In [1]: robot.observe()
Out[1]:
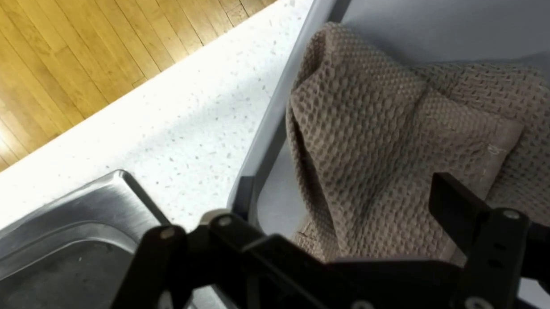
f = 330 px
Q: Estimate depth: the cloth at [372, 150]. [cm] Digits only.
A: 17.2
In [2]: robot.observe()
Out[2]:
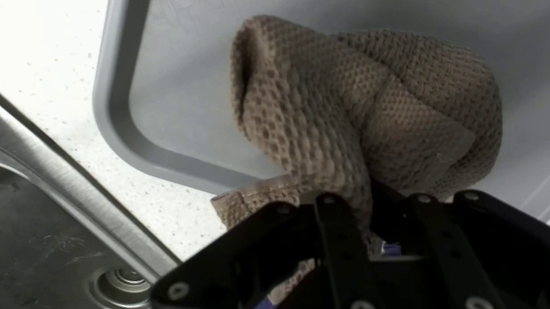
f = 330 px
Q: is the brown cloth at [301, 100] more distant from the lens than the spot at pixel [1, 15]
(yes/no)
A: no
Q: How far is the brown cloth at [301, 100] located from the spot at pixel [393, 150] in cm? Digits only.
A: 5.7
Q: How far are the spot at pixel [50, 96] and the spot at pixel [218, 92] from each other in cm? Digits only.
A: 12.6
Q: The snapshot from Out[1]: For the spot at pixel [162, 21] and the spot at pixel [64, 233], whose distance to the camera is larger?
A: spot at pixel [162, 21]
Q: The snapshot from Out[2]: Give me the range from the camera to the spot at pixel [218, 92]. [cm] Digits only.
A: 25.1
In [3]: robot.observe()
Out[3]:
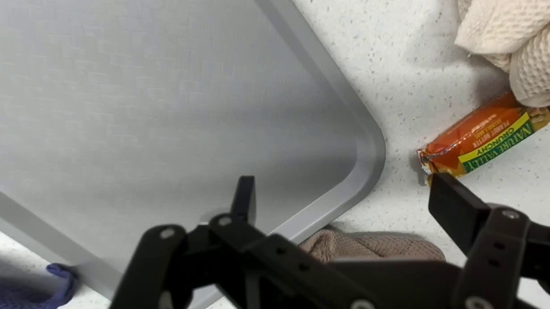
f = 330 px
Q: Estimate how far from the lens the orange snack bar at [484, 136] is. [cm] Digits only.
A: 27.9
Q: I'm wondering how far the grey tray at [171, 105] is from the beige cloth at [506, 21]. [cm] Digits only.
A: 24.1
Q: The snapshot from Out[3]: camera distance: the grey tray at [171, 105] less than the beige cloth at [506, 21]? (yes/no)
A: no
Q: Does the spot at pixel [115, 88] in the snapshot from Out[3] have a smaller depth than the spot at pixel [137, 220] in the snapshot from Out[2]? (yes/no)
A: yes
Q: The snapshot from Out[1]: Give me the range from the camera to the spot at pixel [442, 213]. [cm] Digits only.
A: 14.5
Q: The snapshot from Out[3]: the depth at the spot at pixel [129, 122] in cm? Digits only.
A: 26.9
